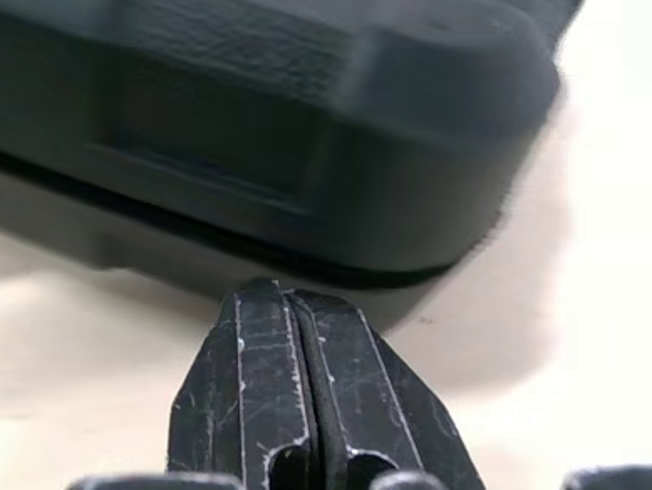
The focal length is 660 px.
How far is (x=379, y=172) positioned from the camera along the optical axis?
0.09m

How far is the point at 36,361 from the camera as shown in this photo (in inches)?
4.64

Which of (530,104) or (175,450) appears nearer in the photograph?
(175,450)

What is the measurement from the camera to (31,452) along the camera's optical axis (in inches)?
4.26

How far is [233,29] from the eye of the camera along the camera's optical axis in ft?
0.29

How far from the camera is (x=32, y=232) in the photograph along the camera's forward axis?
12.8cm

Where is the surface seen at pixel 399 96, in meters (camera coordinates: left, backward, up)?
(-0.009, -0.089, 0.019)

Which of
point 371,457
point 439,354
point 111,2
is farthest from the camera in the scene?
point 439,354

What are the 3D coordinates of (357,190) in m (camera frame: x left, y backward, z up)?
(-0.004, -0.094, 0.007)

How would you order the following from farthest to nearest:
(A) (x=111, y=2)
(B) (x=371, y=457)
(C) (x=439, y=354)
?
(C) (x=439, y=354) → (A) (x=111, y=2) → (B) (x=371, y=457)

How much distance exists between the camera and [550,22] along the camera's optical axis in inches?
4.41

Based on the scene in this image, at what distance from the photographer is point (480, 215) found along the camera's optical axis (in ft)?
0.34

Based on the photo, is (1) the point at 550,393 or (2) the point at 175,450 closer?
(2) the point at 175,450

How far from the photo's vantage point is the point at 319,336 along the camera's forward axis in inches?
3.19

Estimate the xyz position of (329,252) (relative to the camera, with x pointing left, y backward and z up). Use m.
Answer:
(0.000, -0.100, -0.001)

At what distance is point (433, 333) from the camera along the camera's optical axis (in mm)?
144

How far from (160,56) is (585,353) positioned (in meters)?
0.11

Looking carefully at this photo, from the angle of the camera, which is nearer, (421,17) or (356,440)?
(356,440)

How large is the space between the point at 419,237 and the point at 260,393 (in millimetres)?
43

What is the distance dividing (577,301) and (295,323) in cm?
9.5

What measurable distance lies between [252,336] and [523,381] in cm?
8.3

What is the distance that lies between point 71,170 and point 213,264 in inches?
1.10

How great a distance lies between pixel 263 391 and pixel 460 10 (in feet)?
0.20
